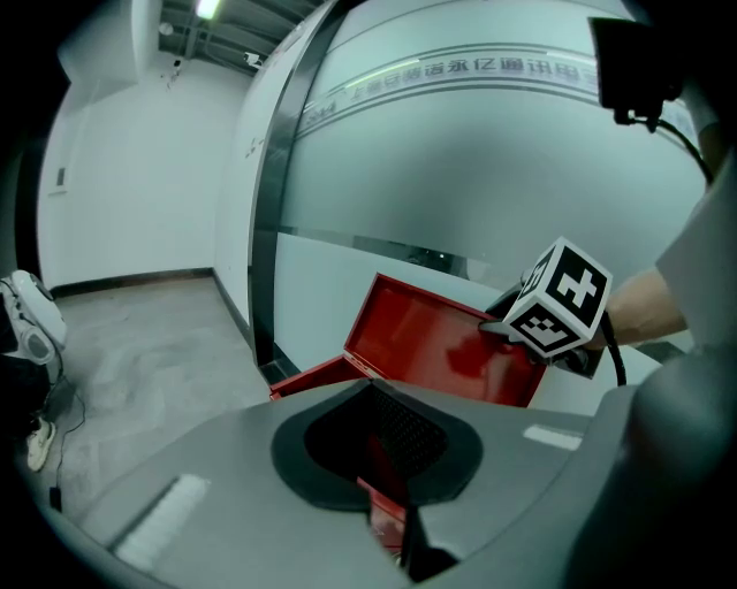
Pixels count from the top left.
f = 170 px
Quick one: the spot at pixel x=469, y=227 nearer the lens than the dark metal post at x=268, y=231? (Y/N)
Y
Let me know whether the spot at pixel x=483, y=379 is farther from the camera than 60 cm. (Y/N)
N
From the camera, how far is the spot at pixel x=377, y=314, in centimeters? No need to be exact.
38 cm
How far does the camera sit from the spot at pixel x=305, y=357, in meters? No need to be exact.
0.70 m
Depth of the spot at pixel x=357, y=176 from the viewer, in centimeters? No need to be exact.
44 cm
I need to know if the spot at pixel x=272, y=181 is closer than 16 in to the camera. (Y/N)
N
